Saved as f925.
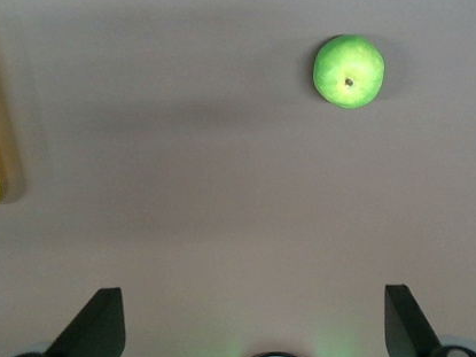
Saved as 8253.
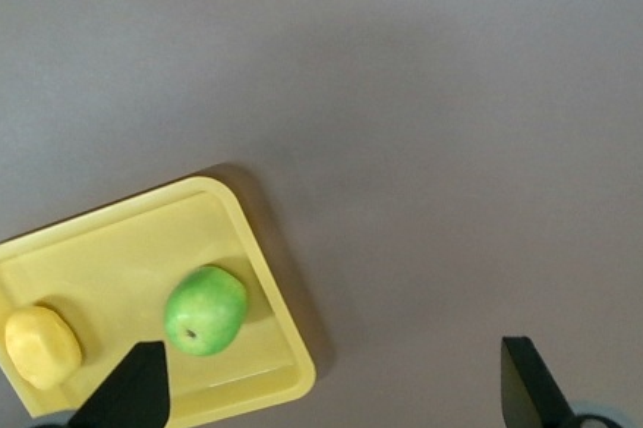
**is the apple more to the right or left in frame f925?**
right

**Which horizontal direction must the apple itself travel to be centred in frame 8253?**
right

